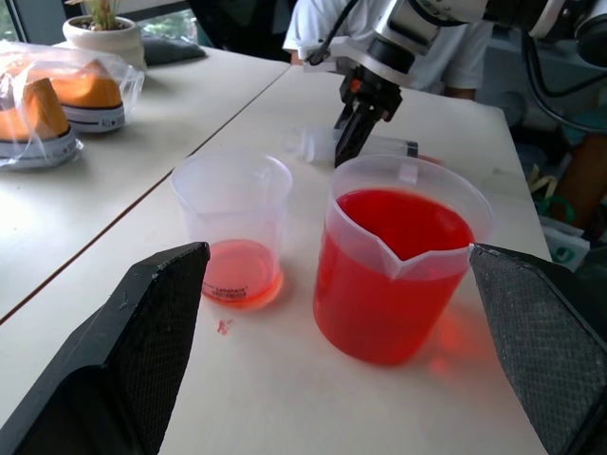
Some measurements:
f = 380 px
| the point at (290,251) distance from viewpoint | 31 centimetres |
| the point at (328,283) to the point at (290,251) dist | 9 centimetres |
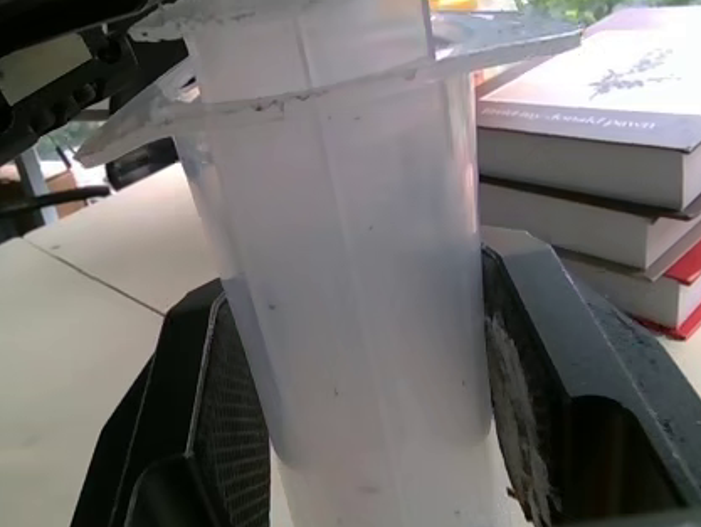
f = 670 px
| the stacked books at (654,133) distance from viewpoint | 31 centimetres |
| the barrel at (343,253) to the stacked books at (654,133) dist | 27 centimetres |
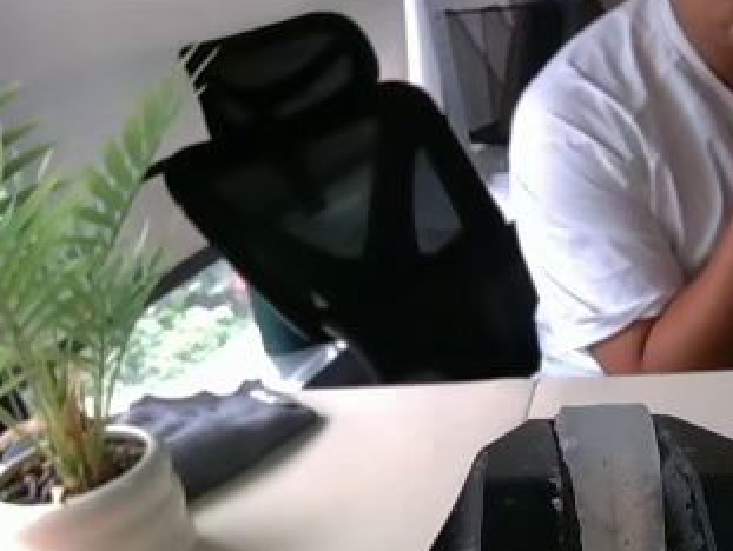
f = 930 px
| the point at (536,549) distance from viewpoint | 7 centimetres |
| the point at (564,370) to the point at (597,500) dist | 83 centimetres |
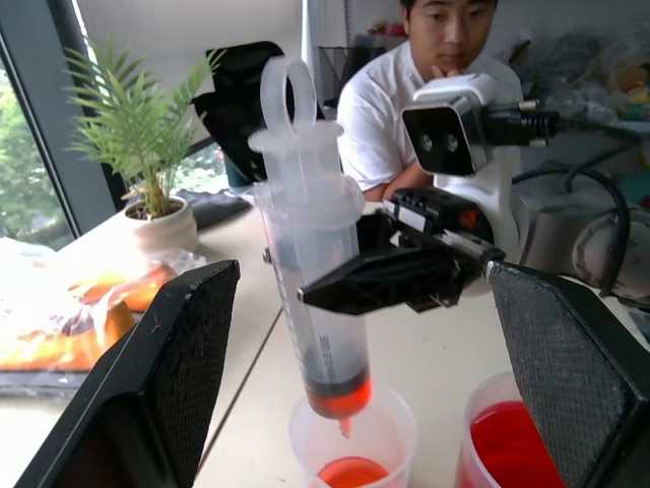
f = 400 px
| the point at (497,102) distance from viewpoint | 20 centimetres |
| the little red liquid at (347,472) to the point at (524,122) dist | 24 centimetres |
